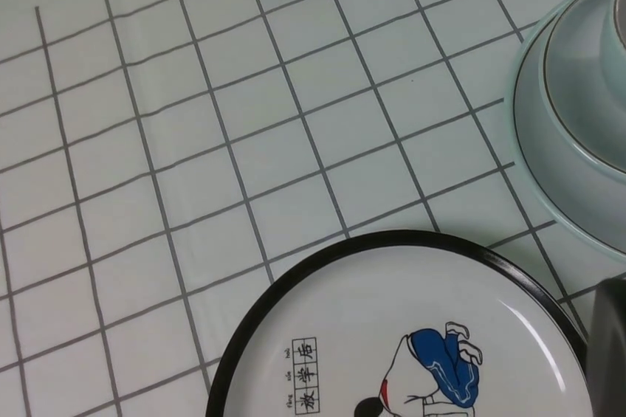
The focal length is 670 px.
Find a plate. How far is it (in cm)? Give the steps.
Location: (405, 327)
Edges: (240, 324), (571, 324)
Size in the image = 571 - 240 = 331 px
Real size ≈ 16.3 cm
Distance from the camera = focal length * real size / size in the image = 670 * 16.3 / 331 = 33.0 cm
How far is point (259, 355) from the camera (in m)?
0.340
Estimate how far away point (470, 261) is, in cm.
34.1
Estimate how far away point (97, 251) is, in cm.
38.4
